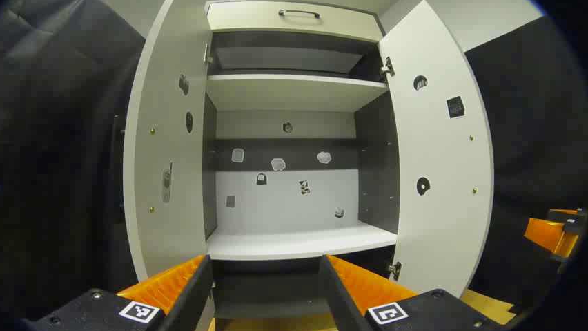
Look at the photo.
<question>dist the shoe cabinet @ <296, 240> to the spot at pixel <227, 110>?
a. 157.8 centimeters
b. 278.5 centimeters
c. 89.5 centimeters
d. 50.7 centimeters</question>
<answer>d</answer>
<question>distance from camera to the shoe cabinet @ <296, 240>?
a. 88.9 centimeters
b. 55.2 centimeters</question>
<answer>b</answer>
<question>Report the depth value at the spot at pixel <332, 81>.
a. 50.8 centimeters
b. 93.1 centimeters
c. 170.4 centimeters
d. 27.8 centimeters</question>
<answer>a</answer>
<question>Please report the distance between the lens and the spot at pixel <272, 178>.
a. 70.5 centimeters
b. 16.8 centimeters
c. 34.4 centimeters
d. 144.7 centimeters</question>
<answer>a</answer>
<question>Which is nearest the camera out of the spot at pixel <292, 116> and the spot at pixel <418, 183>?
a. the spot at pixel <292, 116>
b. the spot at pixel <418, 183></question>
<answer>b</answer>
